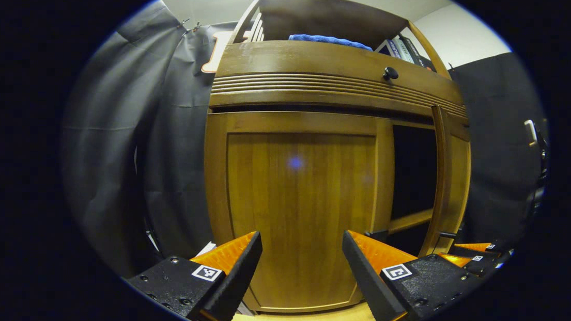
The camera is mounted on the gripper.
Estimate the distance between the camera and the point at (x=405, y=128).
21.4 cm from the camera.
how far the point at (x=236, y=177) from the point at (x=405, y=128)
My estimate is 27.0 cm.
What is the depth value of the point at (x=200, y=100)?
I'd estimate 58.2 cm.
Guess how far the point at (x=247, y=201) is from the lens.
That's 20.0 cm.
Tell me the distance between the camera and the point at (x=236, y=177).
19.8 cm or so.
Compare the point at (x=183, y=172) with the point at (x=328, y=79): which one is closer to the camera?
Looks like the point at (x=328, y=79).
How far is the point at (x=245, y=145) from me, looking through this camera?
19.8 cm from the camera.
